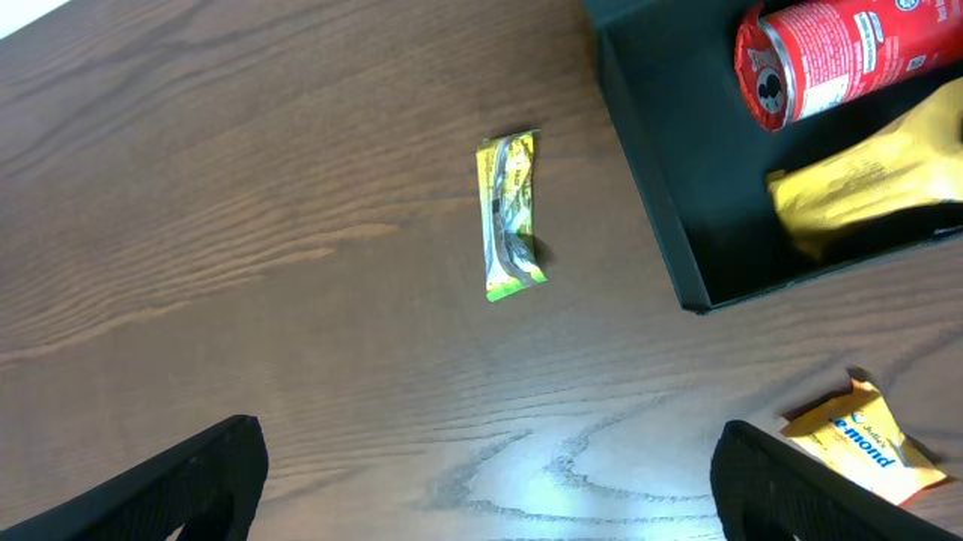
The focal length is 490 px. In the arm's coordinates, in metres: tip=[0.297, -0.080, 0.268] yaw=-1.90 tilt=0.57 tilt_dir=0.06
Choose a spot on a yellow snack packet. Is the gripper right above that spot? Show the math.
Yellow snack packet: at (847, 433)
Going straight down, the gripper lands at: (570, 340)
Offset right in the image ≈ 0.169 m
Offset up in the image ≈ -0.049 m
Image right, in the arm's axes = (cos(yaw), sin(yaw)) = (cos(-1.90), sin(-1.90)) = (-0.323, -0.946)
Image up, in the arm's axes = (-sin(yaw), cos(yaw)) = (0.946, -0.323)
Move = offset right × image right + offset up × image up = 0.169 × (-0.323, -0.946) + (-0.049) × (0.946, -0.323) = (-0.101, -0.144) m
Goal = tip + move = (0.297, -0.080) + (-0.101, -0.144) = (0.196, -0.224) m
Distance to move = √((-0.101)² + (-0.144)²) = 0.176 m
Lined up (within 0.02 m)? 0.176 ≥ 0.02, so no
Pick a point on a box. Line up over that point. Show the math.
Box: at (703, 155)
Going straight down, the gripper lands at: (570, 340)
Offset right in the image ≈ 0.094 m
Offset up in the image ≈ 0.134 m
Image right, in the arm's axes = (cos(yaw), sin(yaw)) = (cos(-1.90), sin(-1.90)) = (-0.323, -0.946)
Image up, in the arm's axes = (-sin(yaw), cos(yaw)) = (0.946, -0.323)
Move = offset right × image right + offset up × image up = 0.094 × (-0.323, -0.946) + 0.134 × (0.946, -0.323) = (0.096, -0.132) m
Goal = tip + move = (0.297, -0.080) + (0.096, -0.132) = (0.393, -0.212) m
Distance to move = √(0.096² + (-0.132)²) = 0.163 m
Already lined up (within 0.02 m)? 0.163 ≥ 0.02, so no
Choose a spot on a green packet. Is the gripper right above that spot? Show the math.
Green packet: at (506, 155)
Going straight down, the gripper lands at: (570, 340)
Offset right in the image ≈ -0.043 m
Offset up in the image ≈ 0.133 m
Image right, in the arm's axes = (cos(yaw), sin(yaw)) = (cos(-1.90), sin(-1.90)) = (-0.323, -0.946)
Image up, in the arm's axes = (-sin(yaw), cos(yaw)) = (0.946, -0.323)
Move = offset right × image right + offset up × image up = -0.043 × (-0.323, -0.946) + 0.133 × (0.946, -0.323) = (0.140, -0.002) m
Goal = tip + move = (0.297, -0.080) + (0.140, -0.002) = (0.437, -0.082) m
Distance to move = √(0.140² + (-0.002)²) = 0.140 m
Lined up (within 0.02 m)? 0.140 ≥ 0.02, so no
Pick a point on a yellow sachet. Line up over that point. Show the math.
Yellow sachet: at (897, 173)
Going straight down, the gripper lands at: (570, 340)
Offset right in the image ≈ 0.183 m
Offset up in the image ≈ 0.102 m
Image right, in the arm's axes = (cos(yaw), sin(yaw)) = (cos(-1.90), sin(-1.90)) = (-0.323, -0.946)
Image up, in the arm's axes = (-sin(yaw), cos(yaw)) = (0.946, -0.323)
Move = offset right × image right + offset up × image up = 0.183 × (-0.323, -0.946) + 0.102 × (0.946, -0.323) = (0.037, -0.206) m
Goal = tip + move = (0.297, -0.080) + (0.037, -0.206) = (0.334, -0.286) m
Distance to move = √(0.037² + (-0.206)²) = 0.209 m
Already lined up (within 0.02 m)? 0.209 ≥ 0.02, so no
